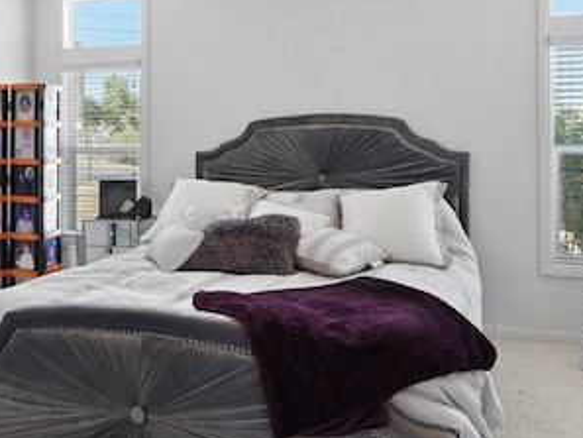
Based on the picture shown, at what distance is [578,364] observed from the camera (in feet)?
11.5

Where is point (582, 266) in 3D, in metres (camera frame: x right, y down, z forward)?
(1.80, 0.28, 3.82)

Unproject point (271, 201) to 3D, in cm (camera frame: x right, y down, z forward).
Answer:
(-12, -12, 368)

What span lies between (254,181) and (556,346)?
2.20 metres

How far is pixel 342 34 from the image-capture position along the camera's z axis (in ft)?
13.5

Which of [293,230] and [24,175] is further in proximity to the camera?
[24,175]

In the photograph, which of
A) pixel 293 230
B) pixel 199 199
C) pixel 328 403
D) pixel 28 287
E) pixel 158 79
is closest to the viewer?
pixel 328 403

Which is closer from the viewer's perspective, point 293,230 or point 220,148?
point 293,230

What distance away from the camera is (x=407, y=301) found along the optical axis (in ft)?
7.42

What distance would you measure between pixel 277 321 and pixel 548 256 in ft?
8.53

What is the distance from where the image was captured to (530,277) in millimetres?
3915

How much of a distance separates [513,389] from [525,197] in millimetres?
1288

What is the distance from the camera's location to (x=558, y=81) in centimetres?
379

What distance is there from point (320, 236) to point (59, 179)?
8.87 feet

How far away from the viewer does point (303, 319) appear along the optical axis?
1913mm

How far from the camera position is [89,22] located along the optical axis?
477cm

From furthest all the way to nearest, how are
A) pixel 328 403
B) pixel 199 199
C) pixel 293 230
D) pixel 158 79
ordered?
pixel 158 79, pixel 199 199, pixel 293 230, pixel 328 403

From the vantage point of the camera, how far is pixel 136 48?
4.58 metres

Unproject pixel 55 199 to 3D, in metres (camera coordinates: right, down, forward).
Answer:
(-1.82, -0.16, 4.62)

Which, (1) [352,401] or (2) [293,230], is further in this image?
(2) [293,230]

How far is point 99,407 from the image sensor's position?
6.61ft

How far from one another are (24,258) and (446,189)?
3.10 metres

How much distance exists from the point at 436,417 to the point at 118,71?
387 cm
